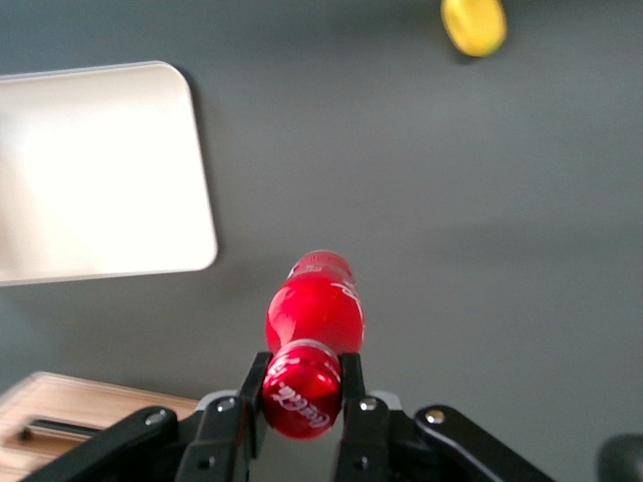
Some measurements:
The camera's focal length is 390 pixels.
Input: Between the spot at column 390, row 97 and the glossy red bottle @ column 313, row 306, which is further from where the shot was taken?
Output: The spot at column 390, row 97
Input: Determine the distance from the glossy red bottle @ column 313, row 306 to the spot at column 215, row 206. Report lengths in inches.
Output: ~15.1 inches
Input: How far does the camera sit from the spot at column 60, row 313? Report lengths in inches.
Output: ~22.3 inches
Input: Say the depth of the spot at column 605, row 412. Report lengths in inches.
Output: ~23.4 inches
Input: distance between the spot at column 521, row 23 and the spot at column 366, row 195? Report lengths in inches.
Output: ~10.8 inches
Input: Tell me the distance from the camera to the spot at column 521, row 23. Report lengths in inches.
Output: ~17.9 inches
